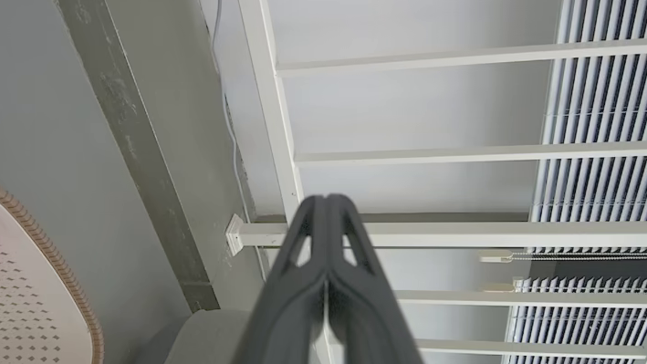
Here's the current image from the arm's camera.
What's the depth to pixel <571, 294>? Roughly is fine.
Somewhere near 106 centimetres.

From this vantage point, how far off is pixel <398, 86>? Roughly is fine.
102 centimetres from the camera.

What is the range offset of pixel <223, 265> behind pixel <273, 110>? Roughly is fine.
17 centimetres more distance.

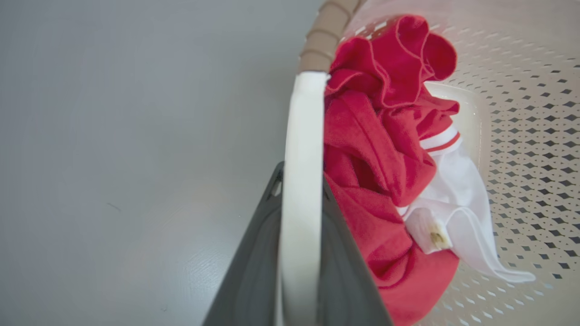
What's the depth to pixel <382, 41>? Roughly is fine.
Somewhere near 14 centimetres.

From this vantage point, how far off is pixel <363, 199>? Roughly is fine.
13 centimetres from the camera.

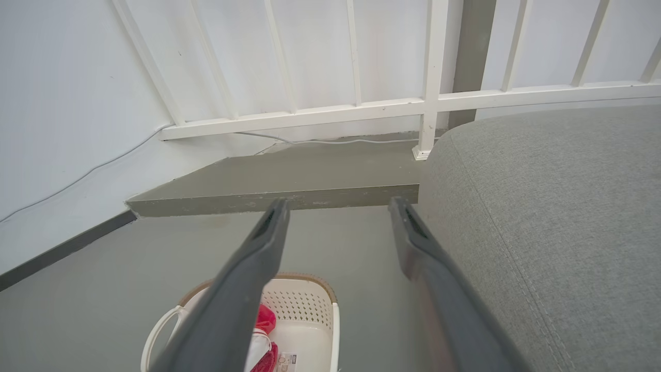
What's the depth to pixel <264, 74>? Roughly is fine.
Somewhere near 92 centimetres.

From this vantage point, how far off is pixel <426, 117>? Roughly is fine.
73 centimetres from the camera.

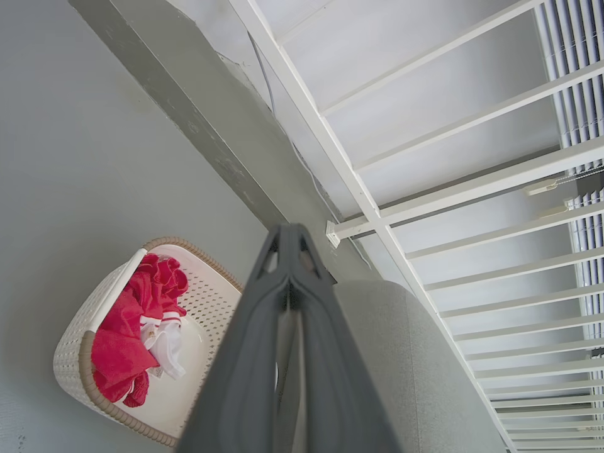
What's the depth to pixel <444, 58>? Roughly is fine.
Somewhere near 85 centimetres.

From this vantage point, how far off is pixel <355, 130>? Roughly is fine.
103 centimetres from the camera.

